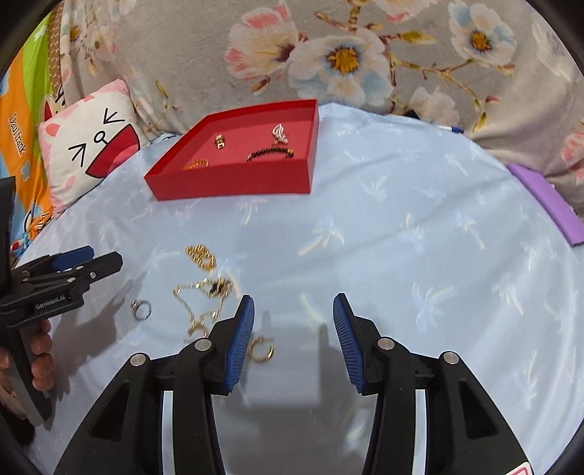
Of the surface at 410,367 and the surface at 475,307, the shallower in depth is the surface at 410,367.
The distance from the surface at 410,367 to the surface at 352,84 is 0.513m.
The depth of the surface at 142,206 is 0.302m.
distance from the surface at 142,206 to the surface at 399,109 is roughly 0.554m
